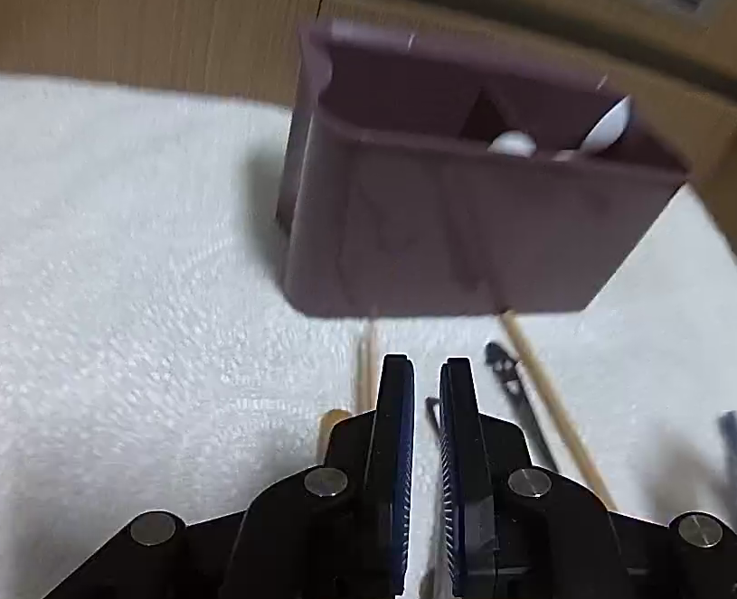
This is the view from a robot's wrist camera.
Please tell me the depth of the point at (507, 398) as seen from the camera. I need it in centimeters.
25.2 centimeters
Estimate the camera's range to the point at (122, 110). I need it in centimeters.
31.4 centimeters
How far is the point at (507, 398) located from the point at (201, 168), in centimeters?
20.6 centimeters
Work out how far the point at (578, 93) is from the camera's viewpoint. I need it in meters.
0.268 meters
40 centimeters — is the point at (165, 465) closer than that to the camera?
yes
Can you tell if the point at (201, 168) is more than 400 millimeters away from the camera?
no
